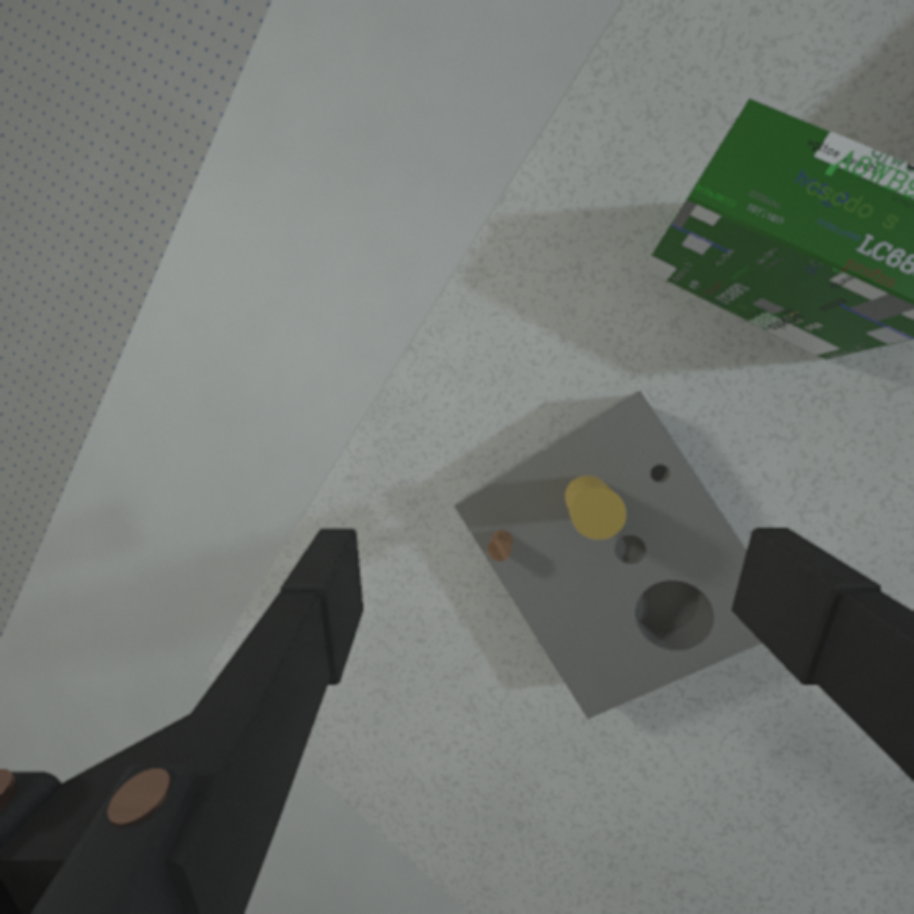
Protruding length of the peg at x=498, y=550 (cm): 1.4 cm
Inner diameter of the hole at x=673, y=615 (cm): 2.8 cm
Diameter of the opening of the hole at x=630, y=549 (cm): 1.2 cm
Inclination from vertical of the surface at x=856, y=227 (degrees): 90°
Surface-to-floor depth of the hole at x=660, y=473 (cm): 0.5 cm
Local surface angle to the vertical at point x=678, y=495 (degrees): 90°
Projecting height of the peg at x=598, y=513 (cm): 3.1 cm
